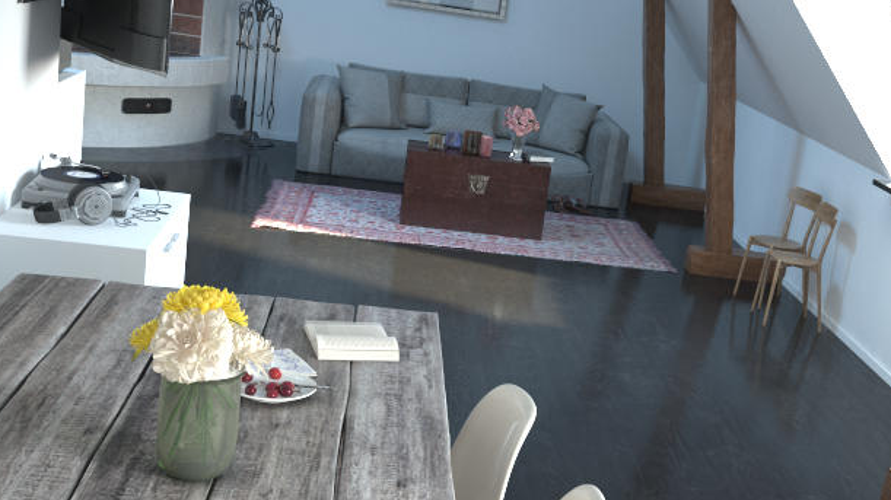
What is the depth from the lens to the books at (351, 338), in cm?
332.7
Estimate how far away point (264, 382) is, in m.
2.899
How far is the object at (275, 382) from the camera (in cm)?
289.6
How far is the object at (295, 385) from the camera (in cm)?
292.6
